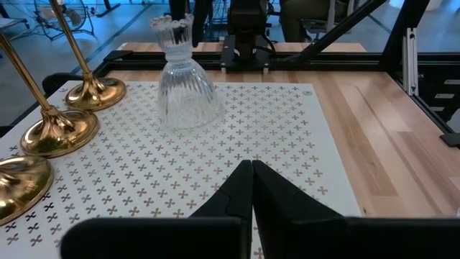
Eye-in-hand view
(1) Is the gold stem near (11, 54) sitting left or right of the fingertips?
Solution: left
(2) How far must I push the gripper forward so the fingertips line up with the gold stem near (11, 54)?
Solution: 88 mm
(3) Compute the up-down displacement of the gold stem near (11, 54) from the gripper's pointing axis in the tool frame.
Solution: up 51 mm
